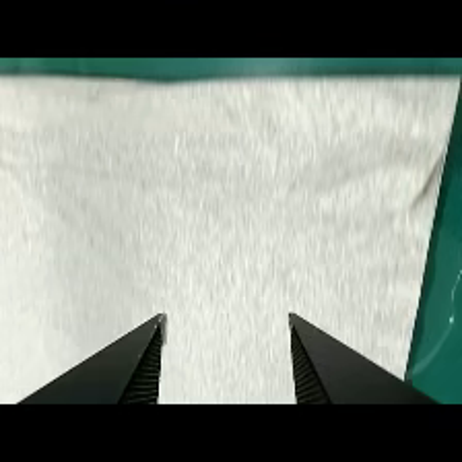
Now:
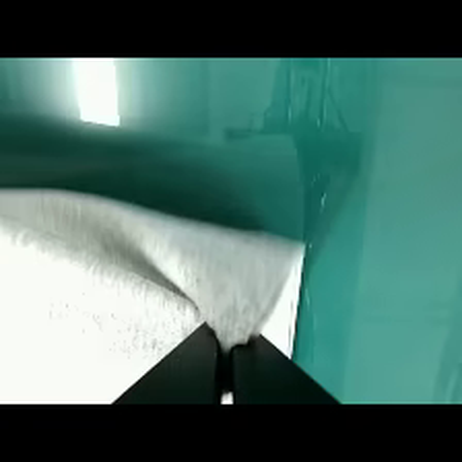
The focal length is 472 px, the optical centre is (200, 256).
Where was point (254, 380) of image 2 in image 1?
on the gripper
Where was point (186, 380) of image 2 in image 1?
on the gripper
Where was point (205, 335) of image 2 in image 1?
on the gripper
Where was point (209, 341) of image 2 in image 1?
on the gripper
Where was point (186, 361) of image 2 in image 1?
on the gripper
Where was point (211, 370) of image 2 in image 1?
on the gripper
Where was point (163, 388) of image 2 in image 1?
on the gripper
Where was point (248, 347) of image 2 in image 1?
on the gripper
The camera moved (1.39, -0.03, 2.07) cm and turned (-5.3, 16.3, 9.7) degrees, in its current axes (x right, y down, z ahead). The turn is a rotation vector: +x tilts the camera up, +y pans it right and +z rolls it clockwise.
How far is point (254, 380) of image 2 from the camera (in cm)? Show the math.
Match in image 1: it moves with the camera, so can't triangulate
Estimated depth ~ 11.8 cm
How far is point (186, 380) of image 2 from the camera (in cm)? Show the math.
Match in image 1: it moves with the camera, so can't triangulate
Estimated depth ~ 11.5 cm
